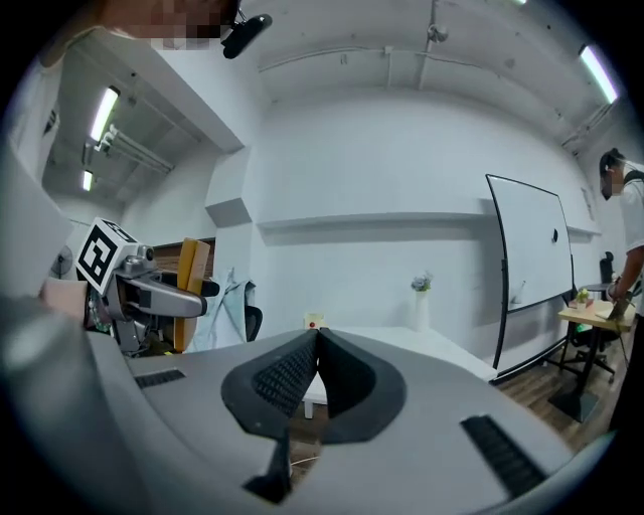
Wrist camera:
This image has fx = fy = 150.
Q1. In this picture, how far from the camera is pixel <300, 202>? A rough figure will do. Don't use digits.
A1. one thousand seventy-three millimetres

Q2. Tell me: pixel <193, 234> or pixel <233, 264>, which is nearer the camera?
A2. pixel <233, 264>

Q3. how far away is pixel <234, 191> from the camera in this shot
A rough figure will do. Don't use digits.
A3. one thousand three millimetres

Q4. distance camera pixel <263, 215>
A rough figure will do. Don't use digits.
A4. one thousand one hundred twenty-eight millimetres

